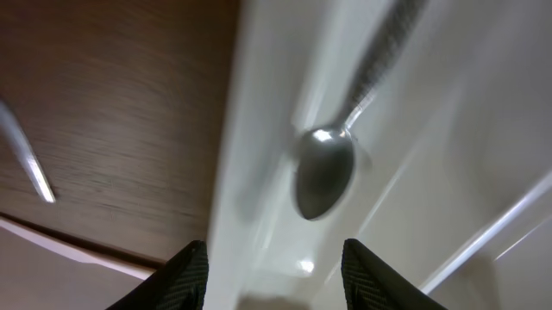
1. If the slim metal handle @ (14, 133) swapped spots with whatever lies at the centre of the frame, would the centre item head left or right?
left
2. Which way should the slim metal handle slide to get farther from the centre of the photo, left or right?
left
